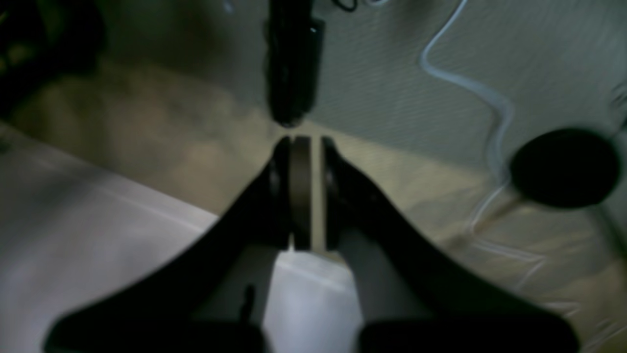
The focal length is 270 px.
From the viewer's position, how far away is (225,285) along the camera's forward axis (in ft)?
0.177
